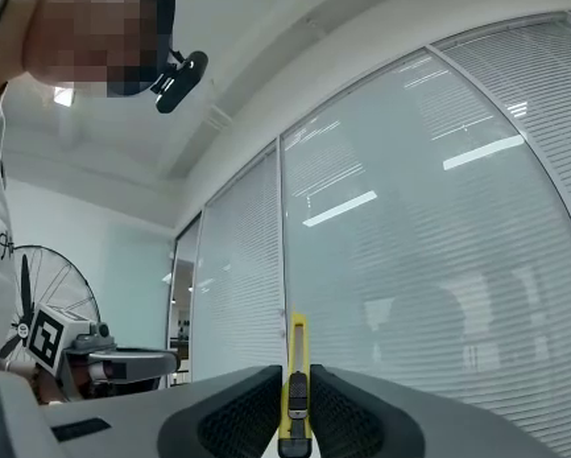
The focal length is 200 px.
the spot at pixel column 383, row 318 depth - 56 cm
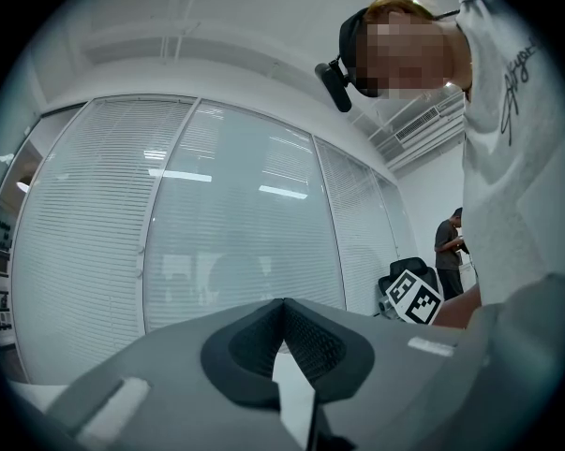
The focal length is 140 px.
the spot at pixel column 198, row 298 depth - 50 cm
